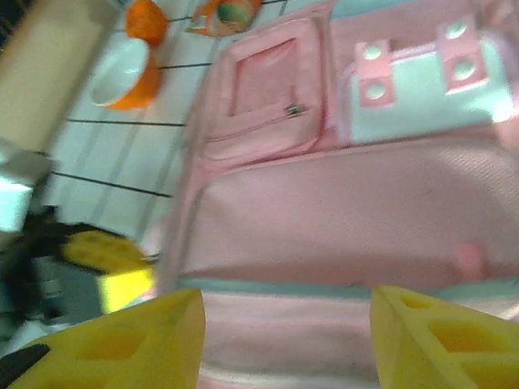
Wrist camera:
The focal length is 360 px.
From the fingertips, how far forward (along the gripper axis) is the bag at x=378, y=139?
about 16.3 cm
What direction, left or right, puts the gripper in line with the bag at x=378, y=139?
right
